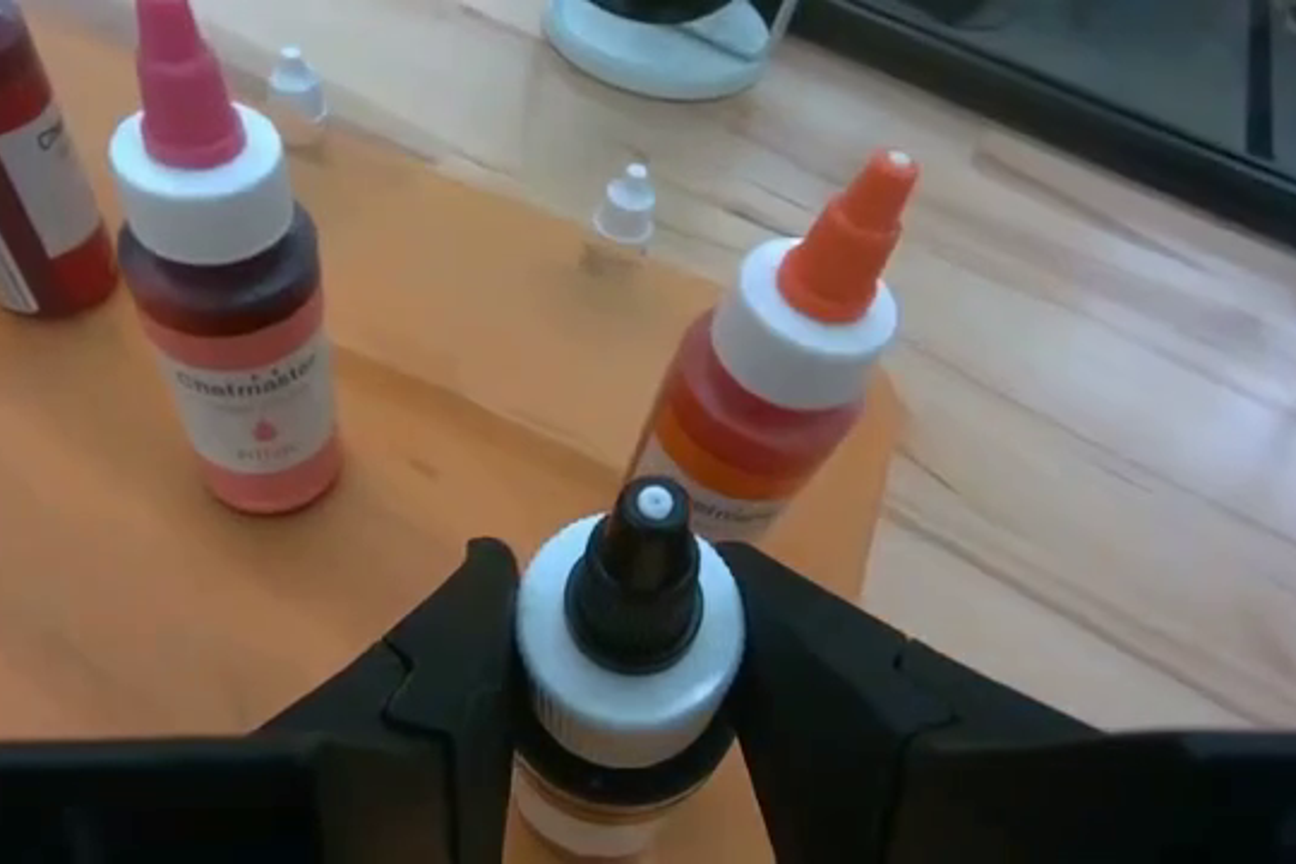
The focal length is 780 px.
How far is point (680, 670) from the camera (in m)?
0.084
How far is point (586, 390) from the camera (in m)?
0.237
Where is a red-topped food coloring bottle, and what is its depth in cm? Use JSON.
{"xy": [762, 397], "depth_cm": 12.8}
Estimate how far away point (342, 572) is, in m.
0.193
